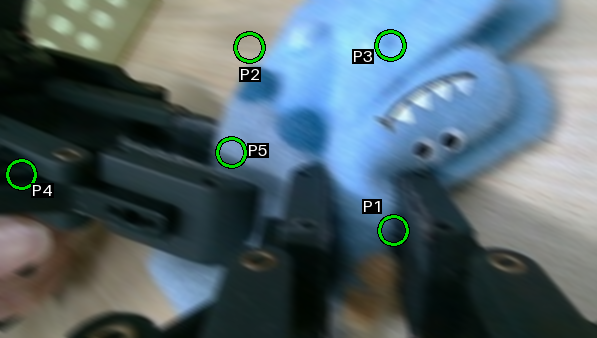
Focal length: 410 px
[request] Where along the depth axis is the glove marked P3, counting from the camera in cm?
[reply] About 10.6 centimetres
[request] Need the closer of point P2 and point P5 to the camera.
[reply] Point P5
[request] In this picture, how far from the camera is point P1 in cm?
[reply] About 8.4 centimetres
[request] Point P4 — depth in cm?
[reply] About 10.3 centimetres
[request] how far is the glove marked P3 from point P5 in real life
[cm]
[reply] About 5.4 centimetres
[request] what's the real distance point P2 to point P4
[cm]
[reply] About 10.9 centimetres
